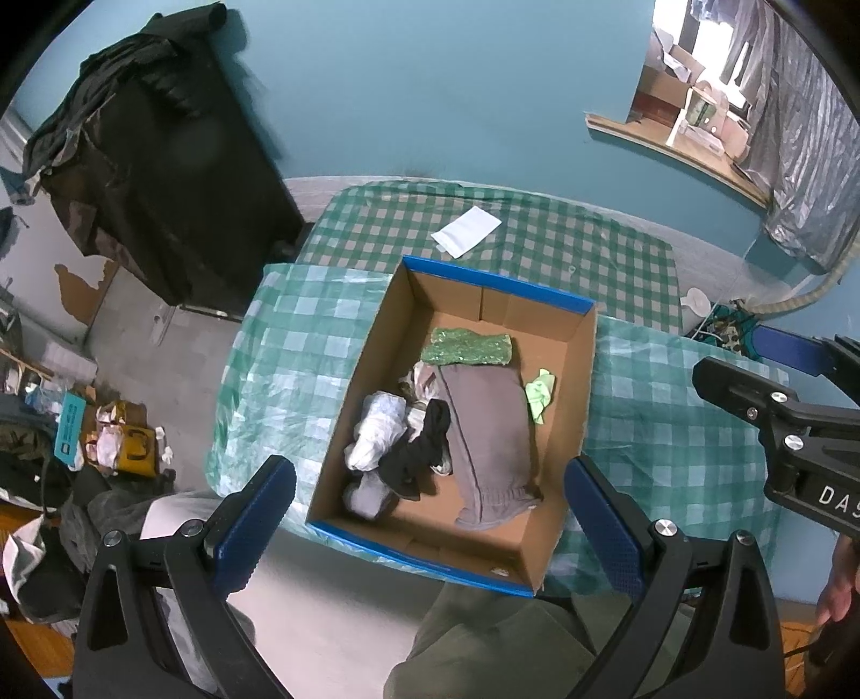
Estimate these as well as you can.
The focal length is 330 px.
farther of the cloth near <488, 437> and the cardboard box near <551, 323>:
the cardboard box
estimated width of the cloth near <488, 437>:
9 centimeters
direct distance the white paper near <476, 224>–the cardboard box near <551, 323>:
63 centimeters
